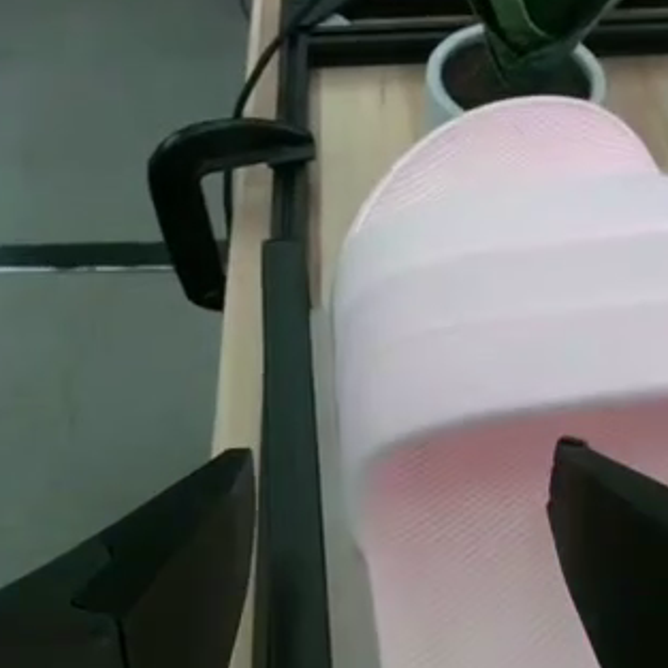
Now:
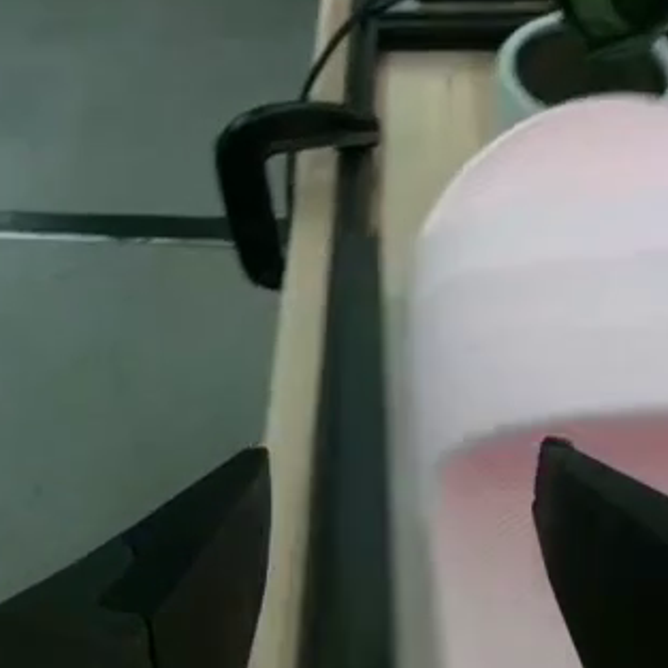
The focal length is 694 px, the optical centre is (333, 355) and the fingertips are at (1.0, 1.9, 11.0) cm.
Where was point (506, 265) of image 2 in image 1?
[426, 267]
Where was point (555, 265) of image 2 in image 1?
[477, 264]
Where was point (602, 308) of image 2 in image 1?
[526, 303]
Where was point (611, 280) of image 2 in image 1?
[533, 275]
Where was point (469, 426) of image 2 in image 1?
[393, 431]
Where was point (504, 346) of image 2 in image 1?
[428, 347]
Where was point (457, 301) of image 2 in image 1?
[386, 303]
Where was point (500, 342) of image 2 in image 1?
[423, 343]
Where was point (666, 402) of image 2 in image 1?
[591, 394]
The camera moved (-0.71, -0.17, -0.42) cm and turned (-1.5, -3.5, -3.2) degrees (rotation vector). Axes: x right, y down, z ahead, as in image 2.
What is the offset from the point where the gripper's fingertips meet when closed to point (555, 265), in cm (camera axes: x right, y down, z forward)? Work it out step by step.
Same point in image 1: (477, 264)
Lens distortion: small
With the camera's turn undone = (477, 264) rotated by (1.5, 3.5, 3.2) degrees = (528, 253)
Disparity in x = 528 − 555 = -27 px
Pixels from centre = 528 − 333 = 195 px
Depth = (focal length × move right − pixels from centre × move ahead) ÷ disparity = (694 × (-0.71) − 195 × (-0.42)) ÷ (-27) = (-492.74 − (-81.9)) ÷ (-27) = -410.84 ÷ (-27) = 15.2 cm
Right of the camera = (x − centre x) × depth ÷ focal length = (555 − 333) × 15.2 ÷ 694 = 4.9 cm
Down from the camera = (y − centre y) × depth ÷ focal length = (265 − 355) × 15.2 ÷ 694 = -2.0 cm
From the fingertips = (right, down, depth) − fingertips = (4.9, -2.0, 15.2) − (1.0, 1.9, 11.0) = (3.9, -3.9, 4.2) cm
Between the fingers? no
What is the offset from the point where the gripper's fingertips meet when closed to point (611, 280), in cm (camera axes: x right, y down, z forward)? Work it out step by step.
Same point in image 1: (533, 275)
Lens distortion: small
With the camera's turn undone = (533, 275) rotated by (1.5, 3.5, 3.2) degrees = (585, 268)
Disparity in x = 585 − 611 = -26 px
Pixels from centre = 585 − 333 = 252 px
Depth = (focal length × move right − pixels from centre × move ahead) ÷ disparity = (694 × (-0.71) − 252 × (-0.42)) ÷ (-26) = (-492.74 − (-105.84)) ÷ (-26) = -386.9 ÷ (-26) = 14.9 cm
Right of the camera = (x − centre x) × depth ÷ focal length = (611 − 333) × 14.9 ÷ 694 = 6.0 cm
Down from the camera = (y − centre y) × depth ÷ focal length = (280 − 355) × 14.9 ÷ 694 = -1.6 cm
From the fingertips = (right, down, depth) − fingertips = (6.0, -1.6, 14.9) − (1.0, 1.9, 11.0) = (5.0, -3.5, 3.9) cm
Between the fingers? no
